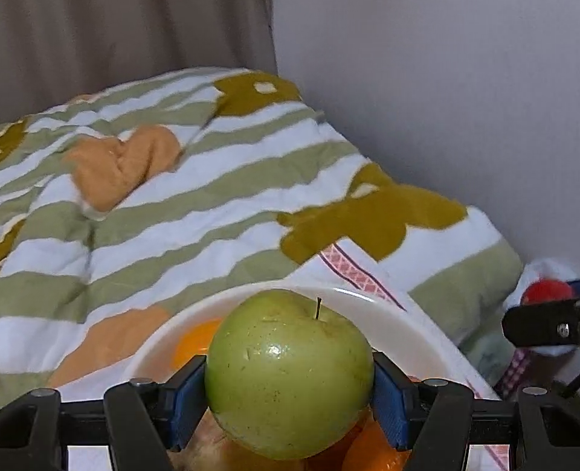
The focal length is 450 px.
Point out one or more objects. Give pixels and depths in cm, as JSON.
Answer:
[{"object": "green apple", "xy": [290, 373], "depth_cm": 11.7}]

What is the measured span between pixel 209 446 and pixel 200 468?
0.035 feet

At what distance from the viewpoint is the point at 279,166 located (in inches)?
29.44

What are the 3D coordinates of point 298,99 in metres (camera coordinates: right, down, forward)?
(0.020, -0.307, 0.988)

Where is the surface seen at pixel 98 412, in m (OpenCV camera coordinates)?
(-0.048, 0.043, 0.099)

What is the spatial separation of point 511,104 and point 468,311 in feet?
1.217

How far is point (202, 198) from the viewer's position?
71.4 cm

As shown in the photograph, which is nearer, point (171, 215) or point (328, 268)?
point (328, 268)

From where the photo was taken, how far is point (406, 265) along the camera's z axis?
0.469 metres

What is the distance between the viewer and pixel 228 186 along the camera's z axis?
72.8 cm

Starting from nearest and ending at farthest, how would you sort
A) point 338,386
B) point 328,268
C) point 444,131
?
point 338,386
point 328,268
point 444,131

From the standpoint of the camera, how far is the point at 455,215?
0.507 m

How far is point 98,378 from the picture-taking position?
0.976 feet

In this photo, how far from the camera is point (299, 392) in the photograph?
0.116 m

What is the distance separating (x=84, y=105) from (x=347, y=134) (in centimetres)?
65.9

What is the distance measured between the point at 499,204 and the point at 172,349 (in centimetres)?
66.4

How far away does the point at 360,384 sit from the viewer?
0.410 ft
